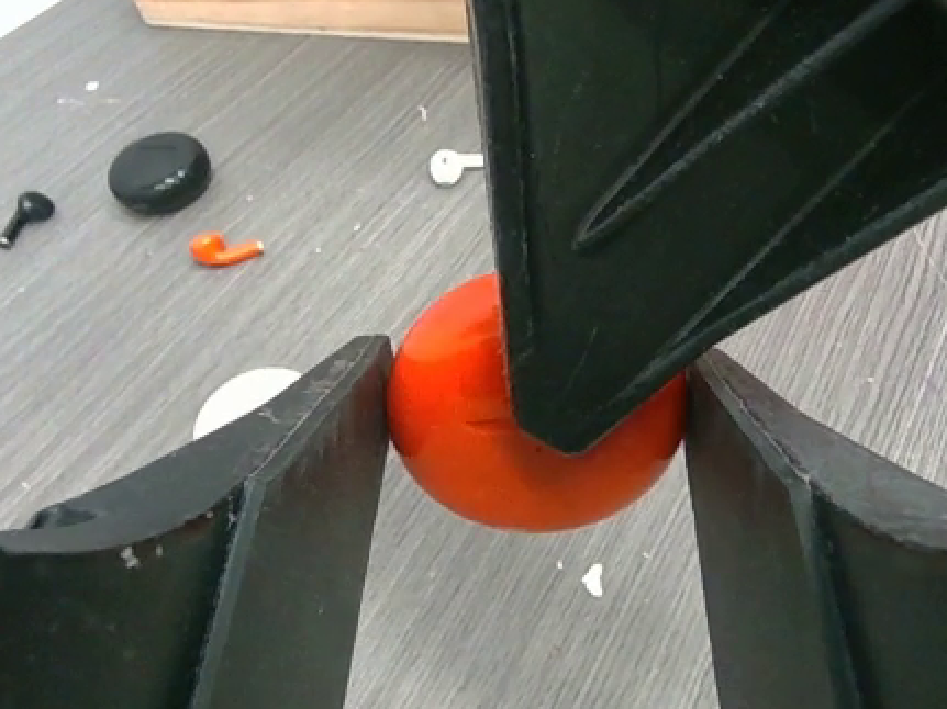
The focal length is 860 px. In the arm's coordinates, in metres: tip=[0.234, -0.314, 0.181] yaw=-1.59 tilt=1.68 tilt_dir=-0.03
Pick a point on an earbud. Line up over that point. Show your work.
Earbud: at (209, 251)
Spot straight below the gripper: (589, 689)
Error right in the picture ≈ -0.170 m
Error up in the picture ≈ 0.191 m
Picture right, in the arm's axes = (cos(yaw), sin(yaw)) = (cos(-1.59), sin(-1.59)) = (-0.019, -1.000)
Picture up, in the arm's axes = (-sin(yaw), cos(yaw)) = (1.000, -0.019)
Move = error right × picture right + error up × picture up = -0.170 × (-0.019, -1.000) + 0.191 × (1.000, -0.019) = (0.194, 0.166) m
Target = tip + move = (0.234, -0.314) + (0.194, 0.166) = (0.428, -0.148) m
Distance to move = √(0.194² + 0.166²) = 0.255 m
Lined up before the move (within 0.02 m)? 0.255 ≥ 0.02, so no
